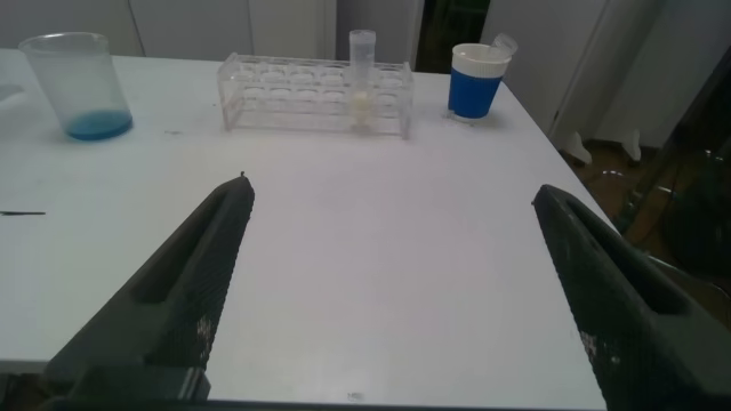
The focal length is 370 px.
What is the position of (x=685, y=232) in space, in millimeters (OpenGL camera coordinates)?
(1168, -83, -1325)

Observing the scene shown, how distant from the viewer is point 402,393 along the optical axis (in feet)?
0.787

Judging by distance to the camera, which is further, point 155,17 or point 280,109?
point 155,17

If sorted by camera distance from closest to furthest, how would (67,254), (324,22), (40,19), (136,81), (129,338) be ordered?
(129,338) → (67,254) → (136,81) → (324,22) → (40,19)

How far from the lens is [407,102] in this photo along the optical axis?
47.3cm

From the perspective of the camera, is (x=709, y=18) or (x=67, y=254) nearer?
(x=67, y=254)

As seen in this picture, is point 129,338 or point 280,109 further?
point 280,109

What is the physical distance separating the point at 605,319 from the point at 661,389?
0.71 inches

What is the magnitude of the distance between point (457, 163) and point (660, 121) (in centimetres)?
194.8

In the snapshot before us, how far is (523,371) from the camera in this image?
256 mm

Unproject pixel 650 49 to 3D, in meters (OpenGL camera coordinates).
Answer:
(1.272, 0.707, -1.620)

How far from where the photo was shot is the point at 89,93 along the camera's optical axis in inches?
16.04

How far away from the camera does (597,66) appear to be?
59.78 inches

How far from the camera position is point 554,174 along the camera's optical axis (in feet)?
1.453

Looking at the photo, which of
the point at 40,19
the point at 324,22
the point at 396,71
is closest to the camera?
the point at 396,71

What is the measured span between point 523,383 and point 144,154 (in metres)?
0.441

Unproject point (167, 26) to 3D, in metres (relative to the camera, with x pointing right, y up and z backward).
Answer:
(-0.685, 0.641, -1.289)

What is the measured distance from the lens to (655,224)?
4.783 feet

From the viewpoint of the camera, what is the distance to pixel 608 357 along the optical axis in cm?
8.2

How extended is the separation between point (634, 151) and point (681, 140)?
1014mm

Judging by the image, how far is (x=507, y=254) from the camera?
13.37 inches

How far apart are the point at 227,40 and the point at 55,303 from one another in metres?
1.275

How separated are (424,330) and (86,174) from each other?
38.3cm
